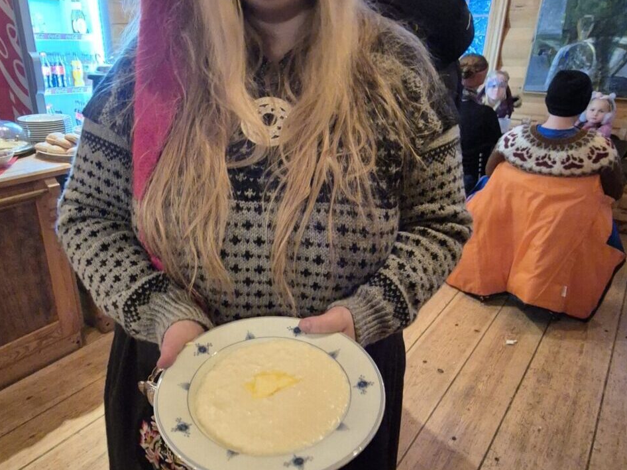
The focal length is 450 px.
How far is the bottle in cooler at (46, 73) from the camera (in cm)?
319.3
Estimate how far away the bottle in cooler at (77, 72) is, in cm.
337.7
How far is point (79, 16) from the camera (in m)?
3.350
